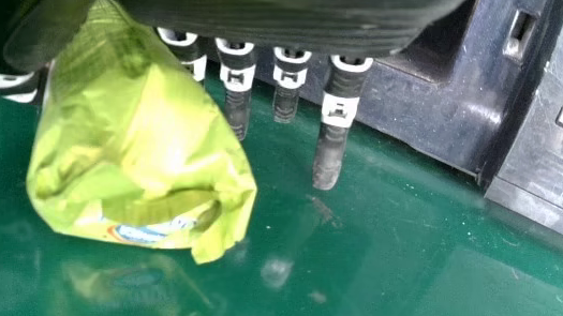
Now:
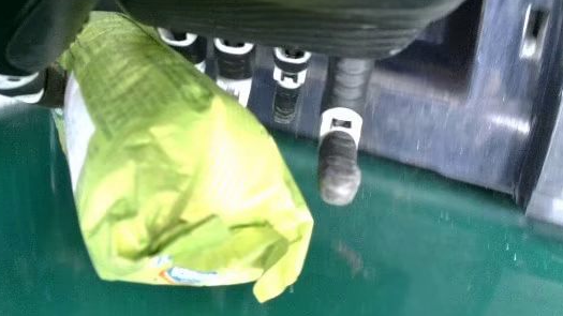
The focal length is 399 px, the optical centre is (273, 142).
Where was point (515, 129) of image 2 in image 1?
[487, 118]
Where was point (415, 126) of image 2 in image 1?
[395, 100]
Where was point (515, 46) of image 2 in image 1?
[500, 42]
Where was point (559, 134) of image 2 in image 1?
[526, 130]
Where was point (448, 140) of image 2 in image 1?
[424, 118]
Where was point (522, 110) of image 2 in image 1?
[496, 103]
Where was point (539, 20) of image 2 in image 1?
[526, 23]
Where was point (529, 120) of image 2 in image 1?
[501, 113]
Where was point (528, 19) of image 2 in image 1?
[516, 20]
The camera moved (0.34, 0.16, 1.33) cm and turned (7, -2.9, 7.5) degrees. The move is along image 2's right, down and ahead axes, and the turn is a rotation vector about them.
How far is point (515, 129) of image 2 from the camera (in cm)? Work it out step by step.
Match in image 1: (487, 118)
Lens distortion: too large to triangulate
Estimated depth ~ 16.8 cm
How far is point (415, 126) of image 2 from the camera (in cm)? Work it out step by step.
Match in image 1: (395, 100)
Lens distortion: small
With the camera's turn undone = (395, 100) rotated by (-7, 2.9, -7.5) degrees = (413, 131)
Parallax in y = 131 - 126 = 5 px, too small to triangulate
Estimated depth ~ 18.8 cm
